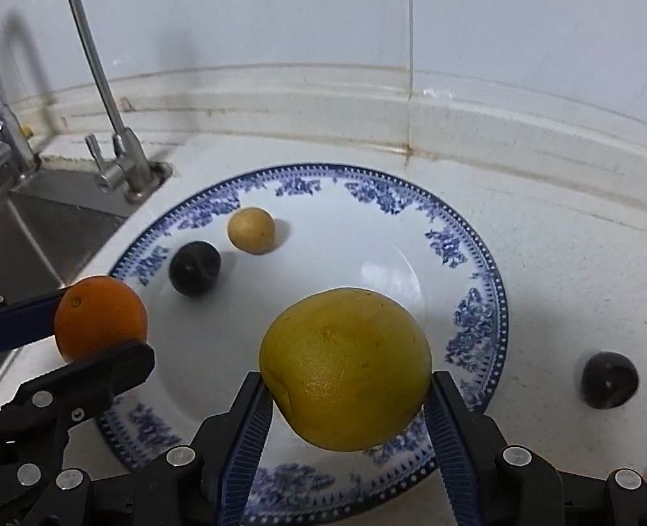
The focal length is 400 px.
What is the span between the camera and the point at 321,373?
0.319 feet

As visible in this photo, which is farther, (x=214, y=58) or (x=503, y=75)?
(x=214, y=58)

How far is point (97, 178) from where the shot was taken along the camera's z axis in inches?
11.41

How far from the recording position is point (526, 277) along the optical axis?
0.661ft

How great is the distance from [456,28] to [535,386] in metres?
0.228

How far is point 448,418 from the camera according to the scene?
0.090m

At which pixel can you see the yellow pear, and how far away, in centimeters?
(346, 369), 9.6 centimeters

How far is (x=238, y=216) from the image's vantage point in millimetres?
222

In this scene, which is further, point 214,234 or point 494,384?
point 214,234

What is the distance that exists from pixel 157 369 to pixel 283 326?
10.7 cm

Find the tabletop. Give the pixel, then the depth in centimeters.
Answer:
[631, 282], 18.6 centimeters

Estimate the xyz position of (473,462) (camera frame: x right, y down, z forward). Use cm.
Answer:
(3.1, 4.2, 7.1)

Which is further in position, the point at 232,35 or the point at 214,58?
the point at 214,58

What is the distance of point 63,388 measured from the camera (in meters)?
0.104

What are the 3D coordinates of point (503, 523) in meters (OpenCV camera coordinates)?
(0.034, 0.050, 0.058)

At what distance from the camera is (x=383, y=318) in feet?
0.345

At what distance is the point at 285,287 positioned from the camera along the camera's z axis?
212mm

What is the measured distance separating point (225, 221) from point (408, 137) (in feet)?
0.492

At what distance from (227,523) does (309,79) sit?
0.307 meters
